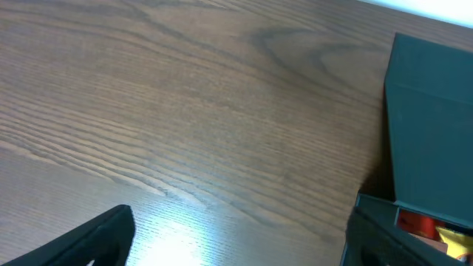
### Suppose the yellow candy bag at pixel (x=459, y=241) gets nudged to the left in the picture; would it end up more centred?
Yes

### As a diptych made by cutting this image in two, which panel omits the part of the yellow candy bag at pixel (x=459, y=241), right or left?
Left

